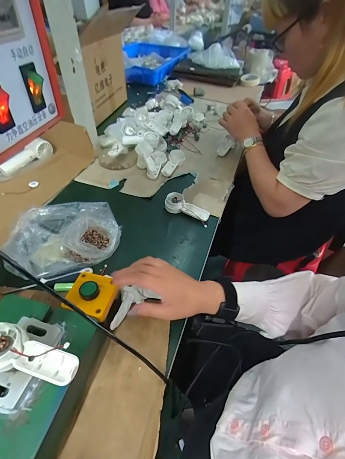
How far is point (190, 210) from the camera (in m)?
0.58
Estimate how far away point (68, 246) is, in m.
0.46
